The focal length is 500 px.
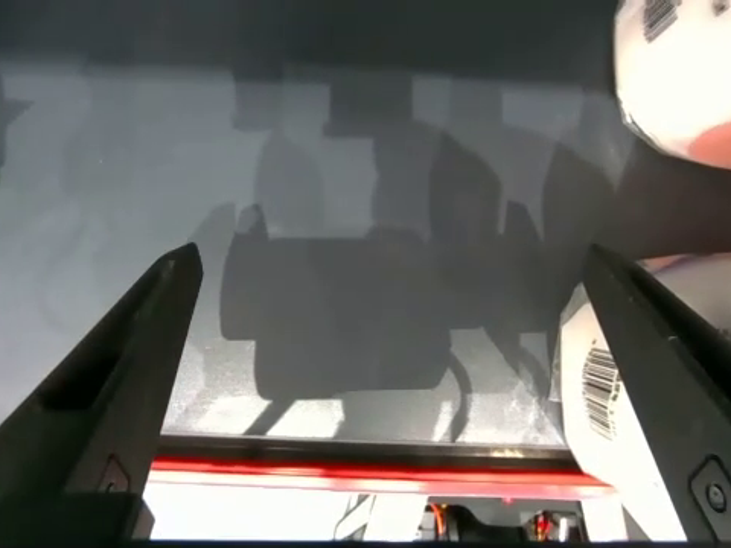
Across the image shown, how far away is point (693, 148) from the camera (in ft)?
0.583

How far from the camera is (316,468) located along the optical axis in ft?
0.584

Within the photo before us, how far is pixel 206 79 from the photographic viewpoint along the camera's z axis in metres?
0.185

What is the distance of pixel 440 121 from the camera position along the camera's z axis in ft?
0.619

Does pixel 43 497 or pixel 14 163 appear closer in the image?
pixel 43 497

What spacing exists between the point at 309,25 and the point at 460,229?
0.095 metres

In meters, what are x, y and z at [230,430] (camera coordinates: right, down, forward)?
(-0.048, 0.056, 0.177)

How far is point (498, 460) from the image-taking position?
18.1 cm

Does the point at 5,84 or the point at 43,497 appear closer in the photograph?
the point at 43,497

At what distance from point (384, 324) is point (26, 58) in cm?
16.4

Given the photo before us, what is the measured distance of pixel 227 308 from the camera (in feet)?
0.589

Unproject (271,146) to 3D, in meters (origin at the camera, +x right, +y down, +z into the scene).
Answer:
(-0.034, -0.047, 0.185)

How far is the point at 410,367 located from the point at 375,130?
0.290 ft

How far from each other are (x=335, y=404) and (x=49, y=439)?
4.55 inches

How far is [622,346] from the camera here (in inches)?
4.33

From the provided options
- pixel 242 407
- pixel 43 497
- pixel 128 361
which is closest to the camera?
pixel 43 497

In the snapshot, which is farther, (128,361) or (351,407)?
(351,407)

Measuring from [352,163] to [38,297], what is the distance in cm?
12.3

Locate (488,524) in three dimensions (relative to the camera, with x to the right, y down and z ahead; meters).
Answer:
(0.218, 0.446, 0.887)

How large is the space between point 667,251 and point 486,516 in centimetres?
82.1

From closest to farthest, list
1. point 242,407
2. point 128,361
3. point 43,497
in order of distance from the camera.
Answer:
point 43,497
point 128,361
point 242,407

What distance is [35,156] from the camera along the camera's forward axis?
0.180 meters

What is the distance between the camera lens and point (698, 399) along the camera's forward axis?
82 mm
